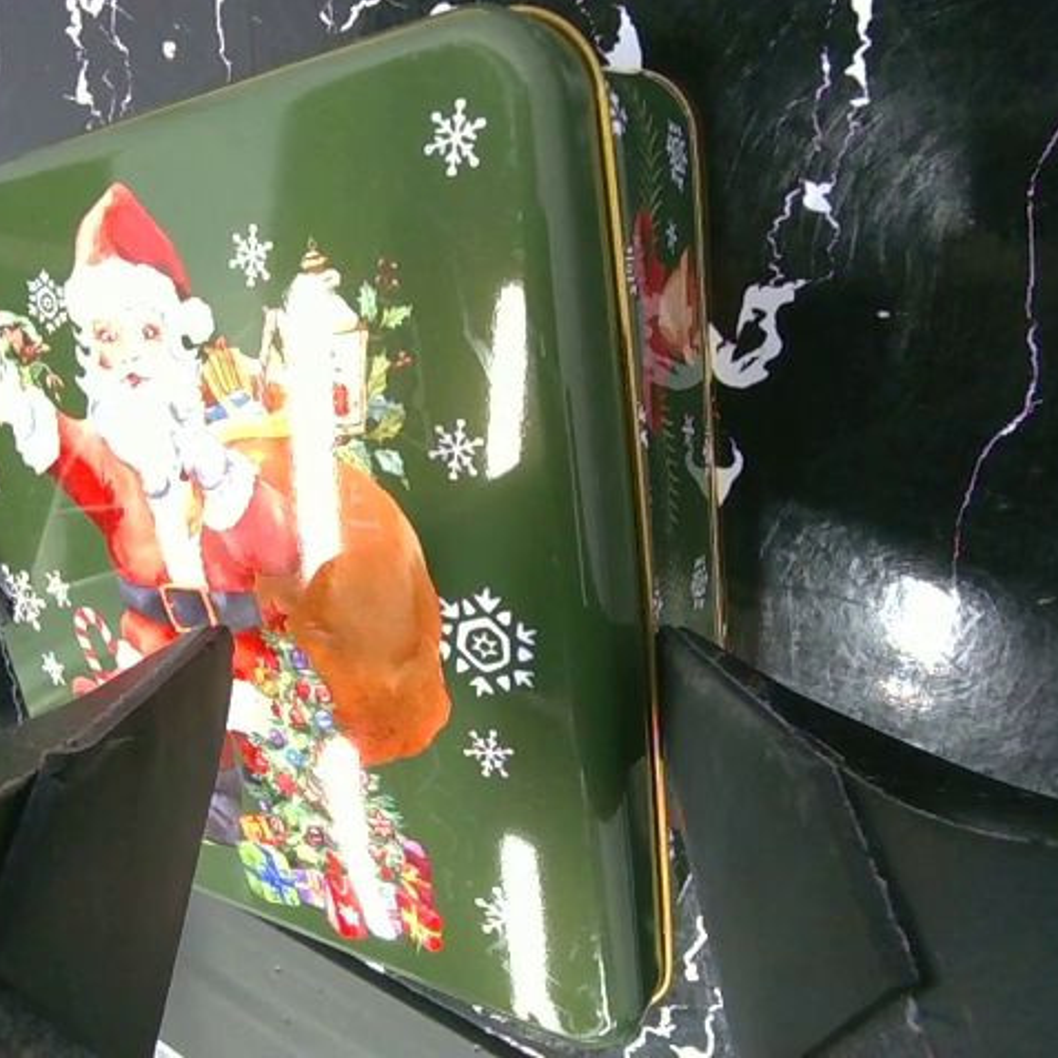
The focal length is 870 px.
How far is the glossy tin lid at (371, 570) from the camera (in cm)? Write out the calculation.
True size: about 16.6 cm
Opposite edges: (218, 95), (515, 1015)
Size in pixels = sqrt((515 - 218)^2 + (1015 - 95)^2) = 967 px
Depth = focal length * true size / size in pixels = 870 * 16.6 / 967 = 14.9 cm
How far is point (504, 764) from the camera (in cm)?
14.2
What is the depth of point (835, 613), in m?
0.178
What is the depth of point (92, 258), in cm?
15.9
